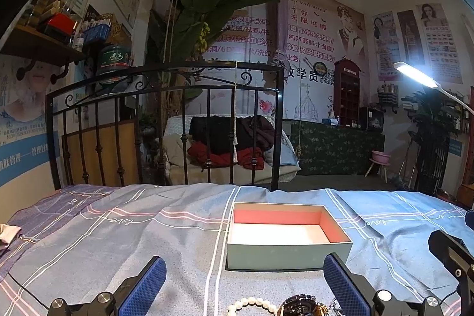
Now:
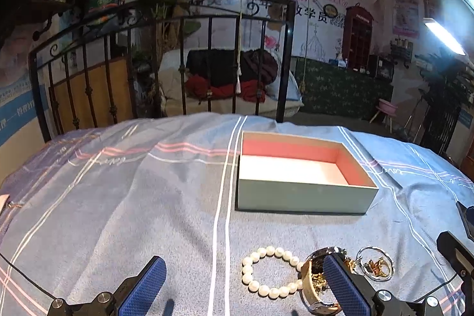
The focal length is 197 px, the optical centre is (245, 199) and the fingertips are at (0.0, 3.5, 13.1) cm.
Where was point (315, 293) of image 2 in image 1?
out of view
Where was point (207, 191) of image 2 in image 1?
[203, 253]
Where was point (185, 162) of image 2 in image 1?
[185, 228]
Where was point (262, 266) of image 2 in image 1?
[244, 312]
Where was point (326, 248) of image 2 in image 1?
[297, 295]
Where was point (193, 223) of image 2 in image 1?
[189, 278]
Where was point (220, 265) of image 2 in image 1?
[210, 310]
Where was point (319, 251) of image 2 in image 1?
[291, 298]
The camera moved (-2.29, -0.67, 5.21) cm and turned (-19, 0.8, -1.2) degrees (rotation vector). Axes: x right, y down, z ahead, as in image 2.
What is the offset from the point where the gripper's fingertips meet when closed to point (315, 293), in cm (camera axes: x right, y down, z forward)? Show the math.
Same point in image 1: out of view, so can't triangulate
Depth ≈ 14.2 cm
Right of the camera ≈ 5.7 cm
Down from the camera ≈ 7.7 cm
From the fingertips = (right, down, depth) - fingertips = (5.7, 7.7, 14.2) - (0.0, 3.5, 13.1) = (5.7, 4.2, 1.1) cm
Between the fingers? no
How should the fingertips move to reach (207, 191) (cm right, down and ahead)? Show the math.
Same point in image 1: (203, 253)
Lens distortion: small
Without the rotation = (203, 253) rotated by (19, -0.8, 1.2) degrees = (201, 186)
Disparity in x = 201 - 207 = -6 px, too small to triangulate
Depth ≈ 27.0 cm
Right of the camera = (x - centre x) * depth / focal length = (207 - 245) * 27.0 / 197 = -5.2 cm
Down from the camera = (y - centre y) * depth / focal length = (191 - 199) * 27.0 / 197 = -1.1 cm
From the fingertips = (right, down, depth) - fingertips = (-5.2, -1.1, 27.0) - (0.0, 3.5, 13.1) = (-5.2, -4.6, 13.9) cm
Between the fingers? no
